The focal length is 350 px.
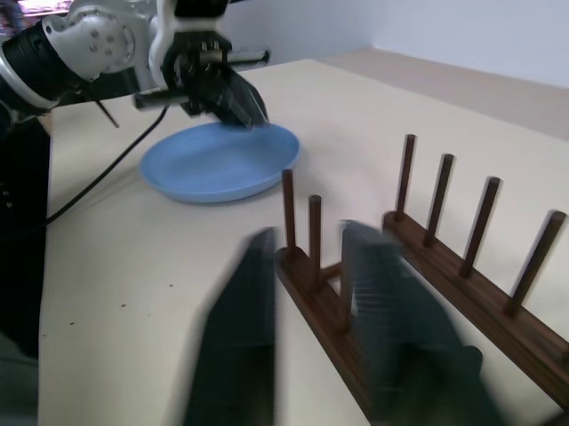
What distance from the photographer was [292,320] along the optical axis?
23.7cm

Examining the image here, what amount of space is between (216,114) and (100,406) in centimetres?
22.8

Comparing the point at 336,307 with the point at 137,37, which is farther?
the point at 137,37

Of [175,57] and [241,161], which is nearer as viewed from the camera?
[175,57]

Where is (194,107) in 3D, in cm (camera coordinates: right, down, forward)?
(-7.2, -9.0, 29.3)

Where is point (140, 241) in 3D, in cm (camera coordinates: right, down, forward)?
(-13.0, 2.5, 32.3)

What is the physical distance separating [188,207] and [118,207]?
0.078m

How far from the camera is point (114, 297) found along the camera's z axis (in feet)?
0.888

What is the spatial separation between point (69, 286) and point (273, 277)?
274 mm

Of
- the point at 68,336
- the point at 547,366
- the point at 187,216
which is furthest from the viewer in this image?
the point at 187,216

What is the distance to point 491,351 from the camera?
8.42 inches

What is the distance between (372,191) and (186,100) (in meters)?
0.202

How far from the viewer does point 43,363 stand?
0.229 m

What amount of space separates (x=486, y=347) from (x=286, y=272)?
0.135 metres

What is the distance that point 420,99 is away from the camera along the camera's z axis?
593mm

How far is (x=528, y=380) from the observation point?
0.640 feet

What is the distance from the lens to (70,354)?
9.16 inches

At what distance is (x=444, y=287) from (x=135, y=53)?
334mm

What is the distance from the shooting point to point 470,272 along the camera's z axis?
0.758 ft

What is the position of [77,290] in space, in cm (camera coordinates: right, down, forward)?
(-16.4, 6.1, 28.1)

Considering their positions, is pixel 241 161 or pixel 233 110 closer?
pixel 233 110

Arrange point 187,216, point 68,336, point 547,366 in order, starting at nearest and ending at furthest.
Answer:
point 547,366 < point 68,336 < point 187,216

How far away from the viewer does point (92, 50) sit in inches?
12.48
